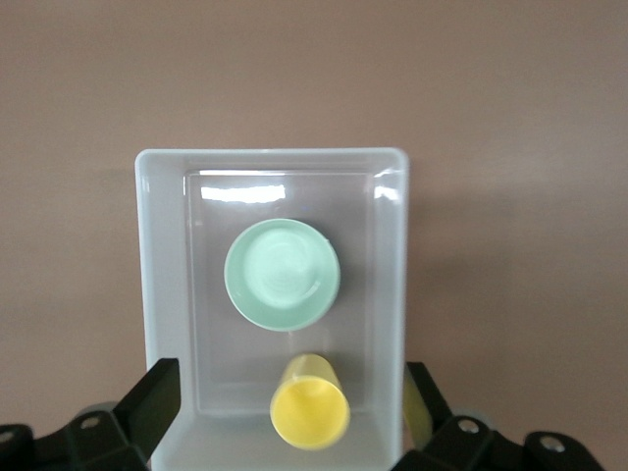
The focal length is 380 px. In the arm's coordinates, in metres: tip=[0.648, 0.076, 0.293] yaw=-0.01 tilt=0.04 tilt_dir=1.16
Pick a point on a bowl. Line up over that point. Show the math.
Bowl: at (282, 274)
Where the gripper would land: (305, 278)
Gap right in the picture ≈ -0.028 m
Gap up in the picture ≈ 0.006 m
Picture right, in the arm's axes = (cos(yaw), sin(yaw)) = (cos(-0.01), sin(-0.01)) = (1.000, -0.010)
Picture up, in the arm's axes = (-sin(yaw), cos(yaw)) = (0.010, 1.000)
Move = gap right * picture right + gap up * picture up = -0.028 * (1.000, -0.010) + 0.006 * (0.010, 1.000) = (-0.028, 0.006) m
Target = tip + move = (0.648, 0.076) + (-0.028, 0.006) = (0.620, 0.082) m
Distance to move = sqrt((-0.028)^2 + 0.006^2) = 0.029 m
Already lined up (within 0.02 m)? 0.029 >= 0.02, so no
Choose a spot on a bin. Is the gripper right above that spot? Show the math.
Bin: at (270, 156)
Where the gripper would land: (305, 278)
Gap right in the picture ≈ -0.029 m
Gap up in the picture ≈ 0.131 m
Picture right, in the arm's axes = (cos(yaw), sin(yaw)) = (cos(-0.01), sin(-0.01)) = (1.000, -0.010)
Picture up, in the arm's axes = (-sin(yaw), cos(yaw)) = (0.010, 1.000)
Move = gap right * picture right + gap up * picture up = -0.029 * (1.000, -0.010) + 0.131 * (0.010, 1.000) = (-0.028, 0.131) m
Target = tip + move = (0.648, 0.076) + (-0.028, 0.131) = (0.620, 0.207) m
Distance to move = sqrt((-0.028)^2 + 0.131^2) = 0.134 m
Lined up (within 0.02 m)? 0.134 >= 0.02, so no
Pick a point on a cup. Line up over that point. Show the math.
Cup: at (309, 406)
Where the gripper would land: (305, 278)
Gap right in the picture ≈ 0.002 m
Gap up in the picture ≈ -0.139 m
Picture right, in the arm's axes = (cos(yaw), sin(yaw)) = (cos(-0.01), sin(-0.01)) = (1.000, -0.010)
Picture up, in the arm's axes = (-sin(yaw), cos(yaw)) = (0.010, 1.000)
Move = gap right * picture right + gap up * picture up = 0.002 * (1.000, -0.010) + (-0.139) * (0.010, 1.000) = (0.001, -0.139) m
Target = tip + move = (0.648, 0.076) + (0.001, -0.139) = (0.649, -0.063) m
Distance to move = sqrt(0.001^2 + (-0.139)^2) = 0.139 m
Already lined up (within 0.02 m)? 0.139 >= 0.02, so no
